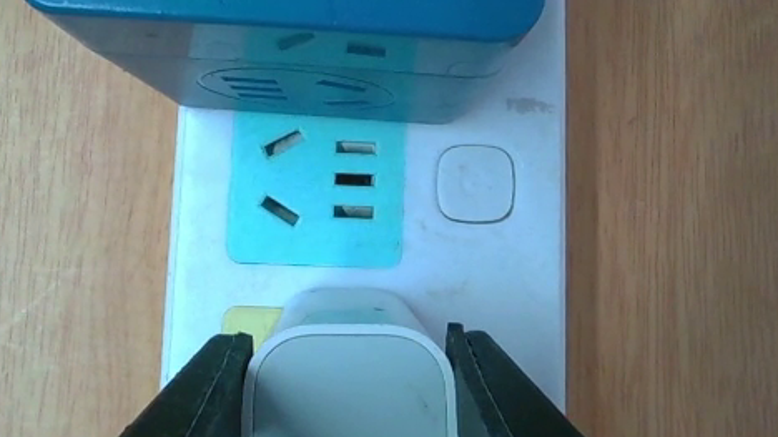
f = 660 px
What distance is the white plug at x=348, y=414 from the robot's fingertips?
0.6 inches
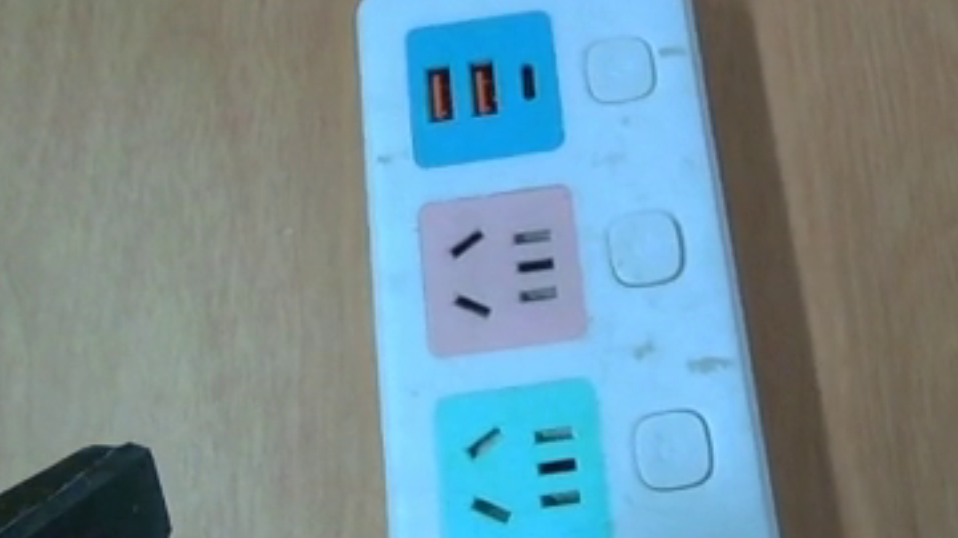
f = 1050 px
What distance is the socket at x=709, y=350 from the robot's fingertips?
4.9 inches
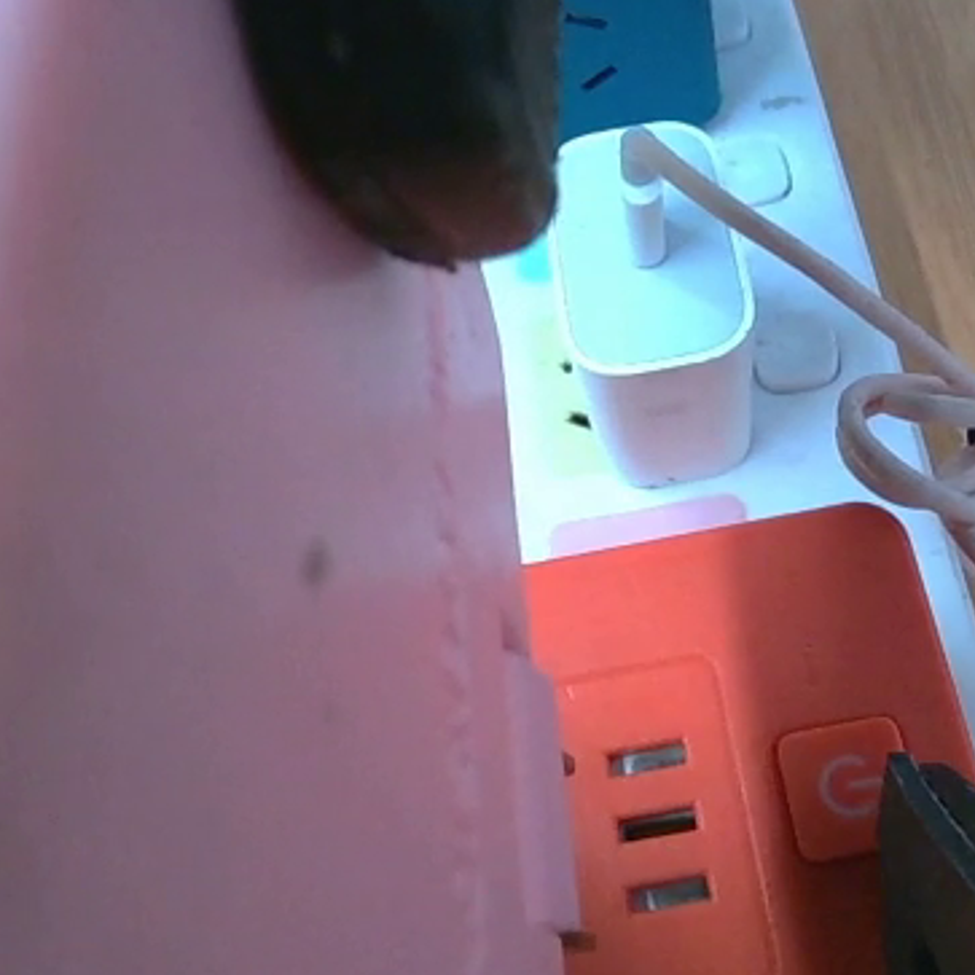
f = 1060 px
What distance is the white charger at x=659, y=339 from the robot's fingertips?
2.8 inches
